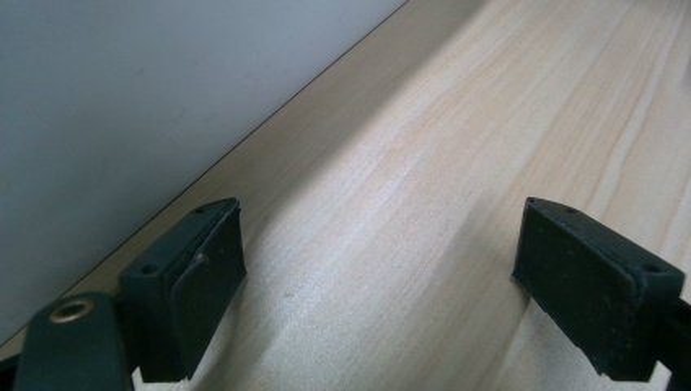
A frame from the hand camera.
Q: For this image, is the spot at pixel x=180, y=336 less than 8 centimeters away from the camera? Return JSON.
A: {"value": true}
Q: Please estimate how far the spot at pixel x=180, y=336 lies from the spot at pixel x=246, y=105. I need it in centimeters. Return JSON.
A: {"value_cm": 7.5}
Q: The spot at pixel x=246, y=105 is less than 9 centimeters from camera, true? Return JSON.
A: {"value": false}
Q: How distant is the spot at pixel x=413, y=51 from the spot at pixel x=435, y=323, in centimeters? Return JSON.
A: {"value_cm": 10.9}
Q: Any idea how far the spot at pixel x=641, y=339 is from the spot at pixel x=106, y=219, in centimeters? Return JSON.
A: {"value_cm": 11.3}
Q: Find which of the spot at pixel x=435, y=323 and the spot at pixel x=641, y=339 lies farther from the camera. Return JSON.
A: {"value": "spot at pixel x=435, y=323"}
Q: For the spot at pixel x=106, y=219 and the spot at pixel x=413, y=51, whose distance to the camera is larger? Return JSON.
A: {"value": "spot at pixel x=413, y=51"}
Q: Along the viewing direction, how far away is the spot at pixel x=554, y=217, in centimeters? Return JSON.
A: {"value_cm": 7.7}
